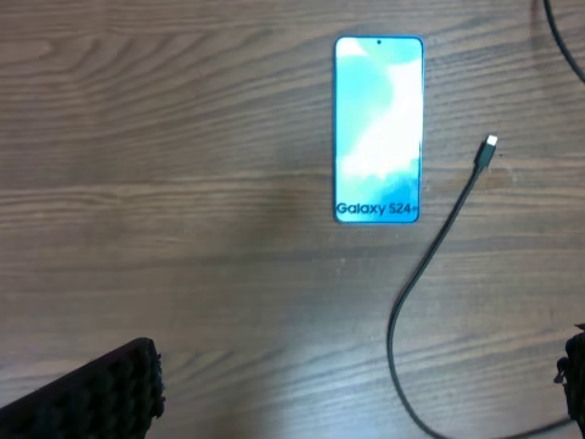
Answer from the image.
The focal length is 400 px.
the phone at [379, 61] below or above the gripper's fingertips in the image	above
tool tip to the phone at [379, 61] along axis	11 inches
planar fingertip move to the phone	1 inch to the right, 2 inches up
